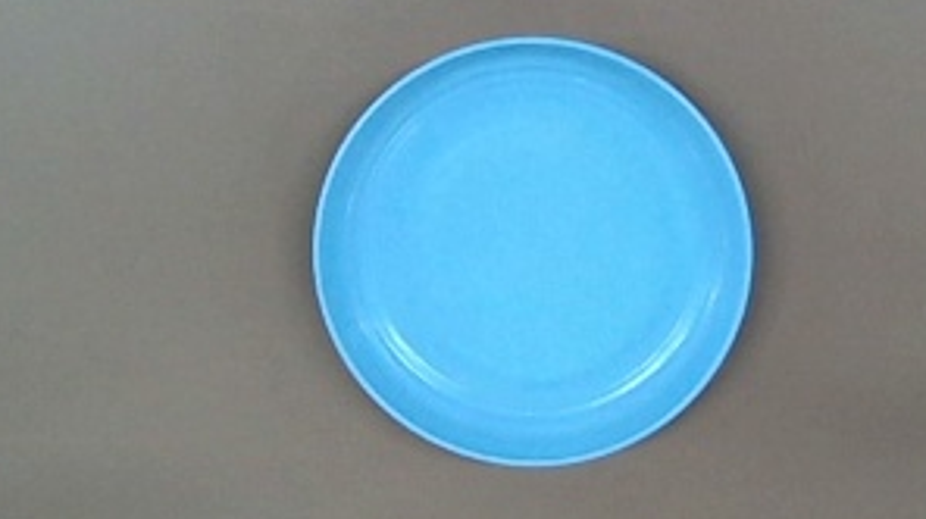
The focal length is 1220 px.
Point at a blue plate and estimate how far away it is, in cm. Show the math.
Position in the image: (536, 236)
Edges: (380, 98), (687, 405)
Size in the image = √((687 - 380)² + (405 - 98)²) = 434 px
Actual size ≈ 19.8 cm
Depth = focal length · actual size / size in the image = 1220 · 19.8 / 434 = 55.7 cm
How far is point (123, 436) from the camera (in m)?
0.585
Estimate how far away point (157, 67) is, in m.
0.555
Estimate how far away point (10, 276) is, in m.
0.572
